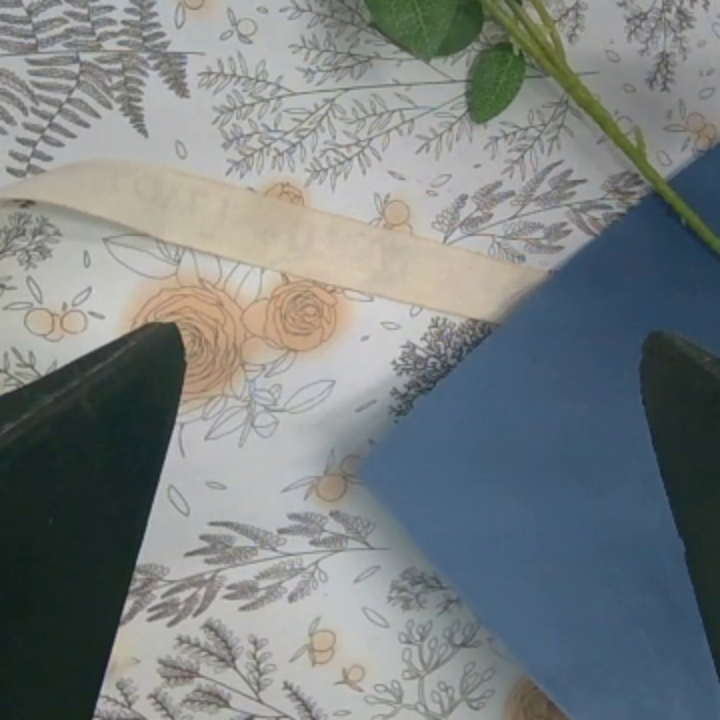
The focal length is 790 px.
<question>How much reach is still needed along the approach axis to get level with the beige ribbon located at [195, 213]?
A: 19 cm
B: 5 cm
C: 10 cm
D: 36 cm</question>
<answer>C</answer>
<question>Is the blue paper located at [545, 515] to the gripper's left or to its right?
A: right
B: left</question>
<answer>A</answer>
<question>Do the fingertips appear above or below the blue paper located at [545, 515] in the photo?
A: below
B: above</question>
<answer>B</answer>
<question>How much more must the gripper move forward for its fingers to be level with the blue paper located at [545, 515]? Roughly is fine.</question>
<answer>3 cm</answer>
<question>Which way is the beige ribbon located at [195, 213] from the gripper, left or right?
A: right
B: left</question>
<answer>B</answer>
